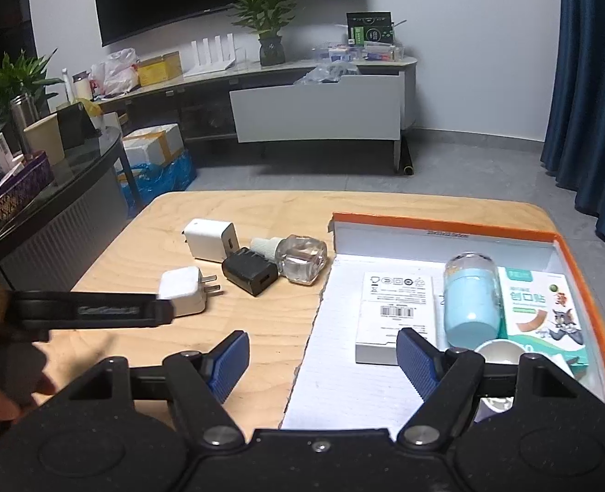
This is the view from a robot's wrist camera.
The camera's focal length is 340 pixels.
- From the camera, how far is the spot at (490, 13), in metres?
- 1.077 metres.
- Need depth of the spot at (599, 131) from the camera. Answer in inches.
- 32.1 inches.
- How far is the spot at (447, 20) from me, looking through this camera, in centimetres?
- 116.2 centimetres.
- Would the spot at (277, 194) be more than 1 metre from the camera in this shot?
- No.
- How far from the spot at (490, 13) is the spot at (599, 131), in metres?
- 0.707 metres.
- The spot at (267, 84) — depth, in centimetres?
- 117.7 centimetres.
